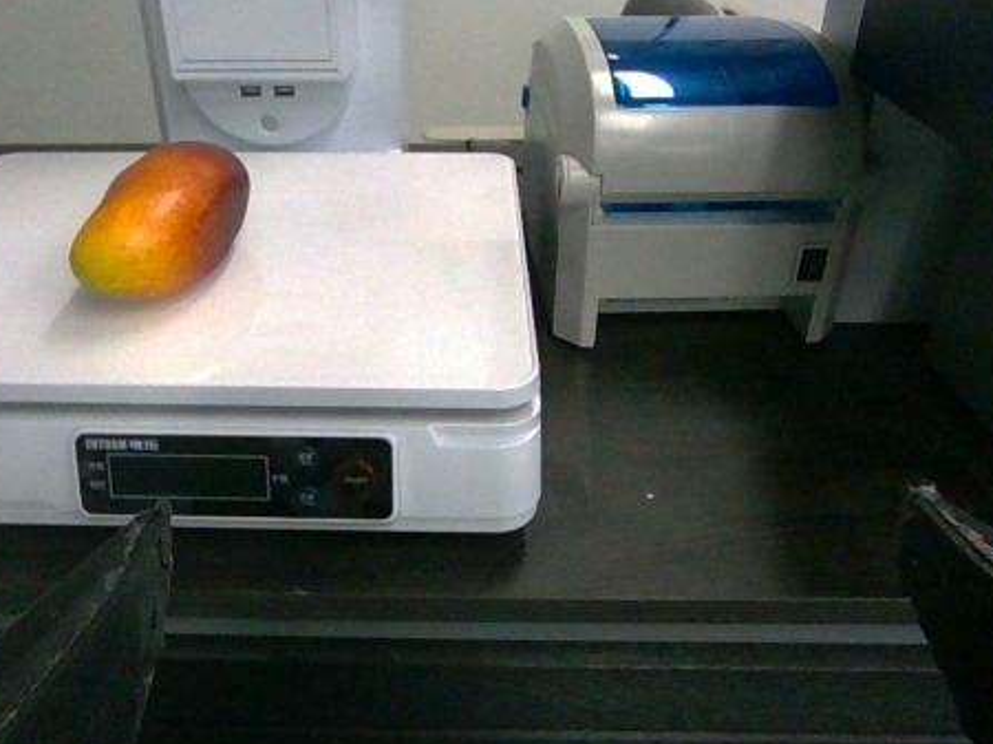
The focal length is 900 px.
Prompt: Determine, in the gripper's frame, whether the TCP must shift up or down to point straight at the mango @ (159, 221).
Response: down

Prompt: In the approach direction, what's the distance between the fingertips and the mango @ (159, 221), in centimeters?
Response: approx. 28.9 cm

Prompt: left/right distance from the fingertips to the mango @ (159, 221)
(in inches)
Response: left: 5.4 in

